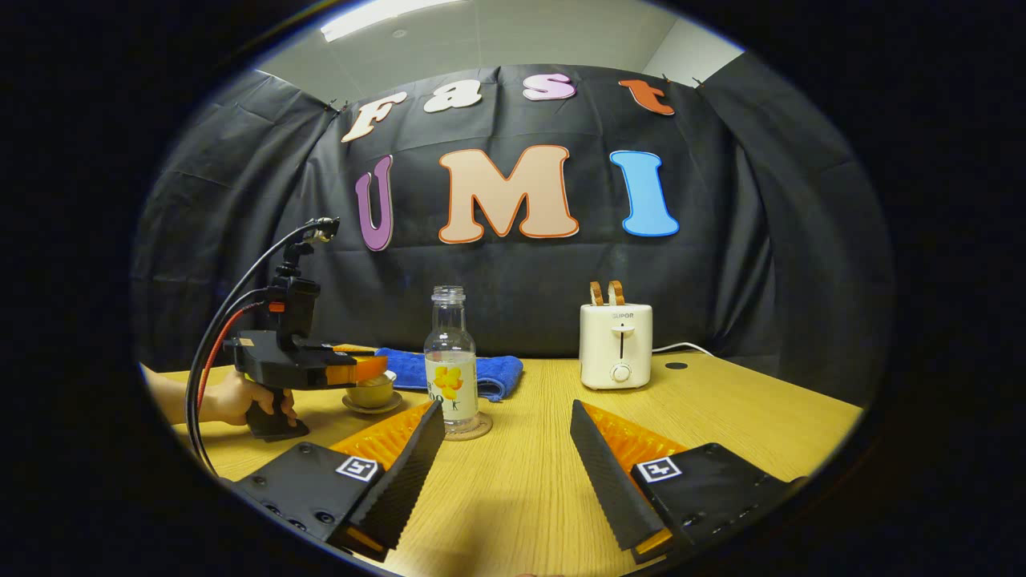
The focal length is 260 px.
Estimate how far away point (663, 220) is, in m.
0.566
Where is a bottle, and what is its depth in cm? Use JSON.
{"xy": [450, 351], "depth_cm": 27.1}
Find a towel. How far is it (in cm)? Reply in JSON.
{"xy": [500, 369], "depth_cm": 46.7}
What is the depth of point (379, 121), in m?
0.699
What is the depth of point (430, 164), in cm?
65.9
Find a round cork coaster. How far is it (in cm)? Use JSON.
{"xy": [482, 427], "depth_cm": 29.5}
